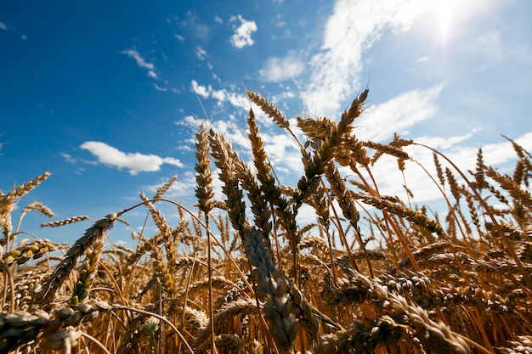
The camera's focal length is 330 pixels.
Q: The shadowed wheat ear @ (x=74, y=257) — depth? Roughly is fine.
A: 206 mm
